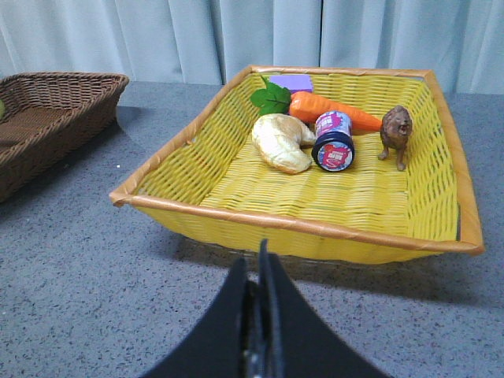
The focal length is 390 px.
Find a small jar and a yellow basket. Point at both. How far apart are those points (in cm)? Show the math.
Small jar: at (333, 153), depth ≈ 45.2 cm
Yellow basket: at (207, 187), depth ≈ 44.4 cm
Difference across the image ≈ 15.1 cm
Depth difference = 45.2 - 44.4 = 0.8 cm
Straight-line distance = √(difference across the image² + depth difference²) = √(15.1² + 0.8²) = 15.1 cm
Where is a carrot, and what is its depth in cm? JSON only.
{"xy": [307, 106], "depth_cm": 51.3}
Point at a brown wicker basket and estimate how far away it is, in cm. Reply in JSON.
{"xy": [57, 110], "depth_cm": 67.8}
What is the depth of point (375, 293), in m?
0.32
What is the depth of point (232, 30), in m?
0.72
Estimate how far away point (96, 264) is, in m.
0.37
